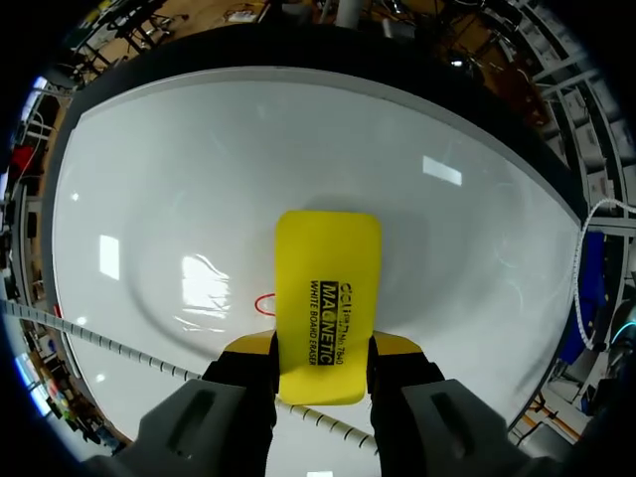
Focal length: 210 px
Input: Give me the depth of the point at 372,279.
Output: about 88 mm
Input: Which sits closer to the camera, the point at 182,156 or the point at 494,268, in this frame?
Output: the point at 182,156
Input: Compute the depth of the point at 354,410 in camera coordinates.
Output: about 132 mm
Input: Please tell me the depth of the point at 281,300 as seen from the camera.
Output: about 87 mm
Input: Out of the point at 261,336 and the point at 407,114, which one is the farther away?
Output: the point at 407,114
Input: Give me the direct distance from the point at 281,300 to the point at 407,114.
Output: about 143 mm
